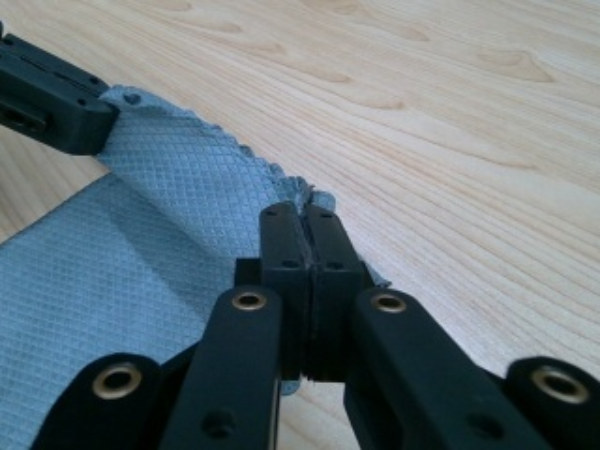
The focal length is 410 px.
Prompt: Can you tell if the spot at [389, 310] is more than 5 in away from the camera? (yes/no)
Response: No

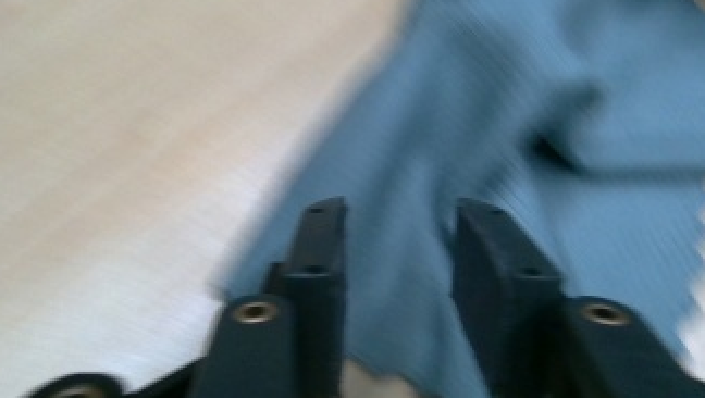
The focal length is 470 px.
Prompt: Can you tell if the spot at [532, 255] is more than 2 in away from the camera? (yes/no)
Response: Yes

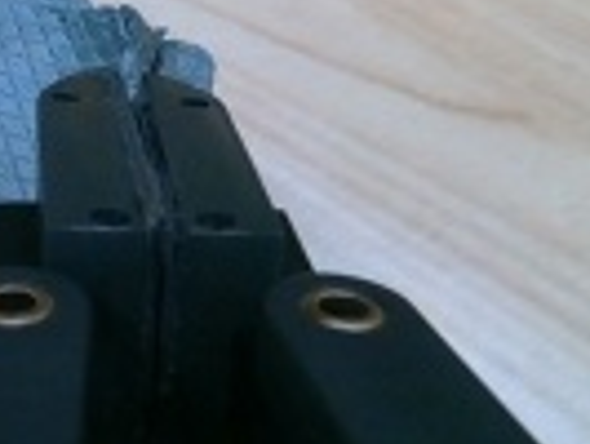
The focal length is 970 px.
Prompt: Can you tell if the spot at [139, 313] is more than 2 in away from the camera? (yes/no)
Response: Yes

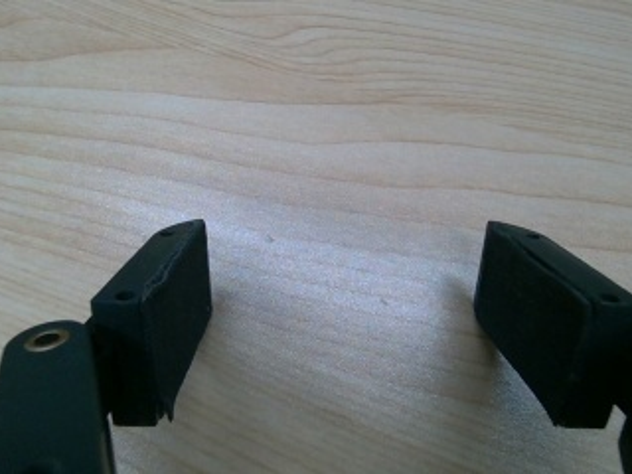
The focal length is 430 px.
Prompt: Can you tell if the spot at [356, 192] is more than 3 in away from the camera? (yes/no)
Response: Yes

